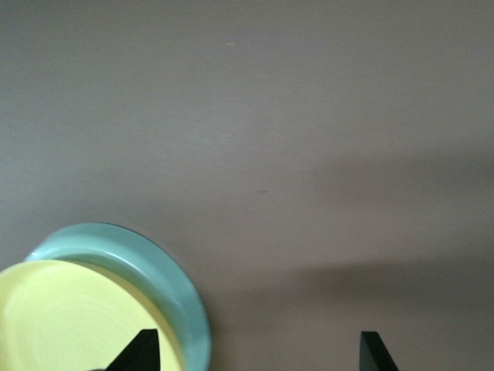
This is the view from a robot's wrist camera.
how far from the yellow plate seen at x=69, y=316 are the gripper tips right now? Close to 17.9 cm.
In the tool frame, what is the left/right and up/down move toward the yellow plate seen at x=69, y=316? Move the gripper 15.2 cm to the left and 2.7 cm down.
